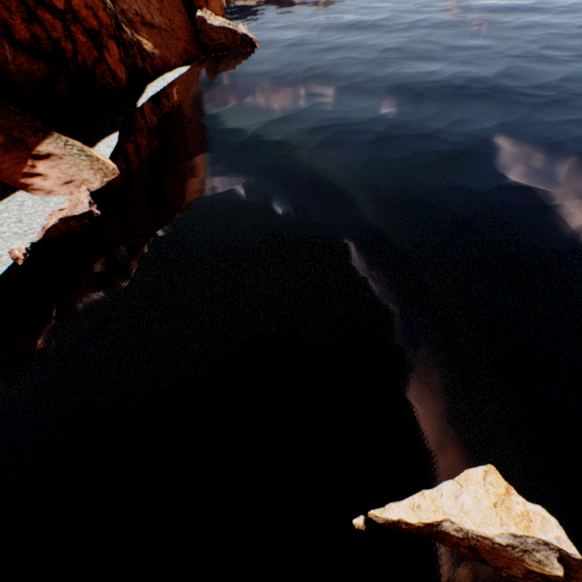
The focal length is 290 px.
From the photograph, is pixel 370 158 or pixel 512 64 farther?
pixel 512 64

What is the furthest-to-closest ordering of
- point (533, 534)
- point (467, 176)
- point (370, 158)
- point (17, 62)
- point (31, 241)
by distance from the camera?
point (17, 62)
point (370, 158)
point (467, 176)
point (31, 241)
point (533, 534)

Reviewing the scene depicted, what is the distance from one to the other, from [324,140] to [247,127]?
187 inches

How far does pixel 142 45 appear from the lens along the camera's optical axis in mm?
21632

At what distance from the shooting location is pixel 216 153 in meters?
15.3

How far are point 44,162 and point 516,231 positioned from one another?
20.0m

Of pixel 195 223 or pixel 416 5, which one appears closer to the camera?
pixel 195 223

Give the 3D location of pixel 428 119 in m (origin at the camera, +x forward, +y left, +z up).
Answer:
(16.94, -8.00, 9.98)

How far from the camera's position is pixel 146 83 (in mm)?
21626

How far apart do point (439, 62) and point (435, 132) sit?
12496mm

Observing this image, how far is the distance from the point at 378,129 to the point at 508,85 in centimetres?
1133

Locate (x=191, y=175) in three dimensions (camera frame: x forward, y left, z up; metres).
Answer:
(14.02, 4.78, 5.55)

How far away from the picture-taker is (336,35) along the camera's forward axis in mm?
29571

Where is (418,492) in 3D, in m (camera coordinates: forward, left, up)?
(6.09, -2.66, -4.17)

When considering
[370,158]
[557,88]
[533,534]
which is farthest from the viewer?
[557,88]

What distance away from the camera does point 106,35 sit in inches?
715

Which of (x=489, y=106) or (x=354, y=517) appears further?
(x=489, y=106)

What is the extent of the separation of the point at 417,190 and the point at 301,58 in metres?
20.4

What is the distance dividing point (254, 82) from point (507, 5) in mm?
37337

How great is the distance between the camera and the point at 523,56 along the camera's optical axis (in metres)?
23.4

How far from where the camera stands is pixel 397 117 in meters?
17.2

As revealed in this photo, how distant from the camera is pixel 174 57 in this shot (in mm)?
23991

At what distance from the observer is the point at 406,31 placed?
2950 cm
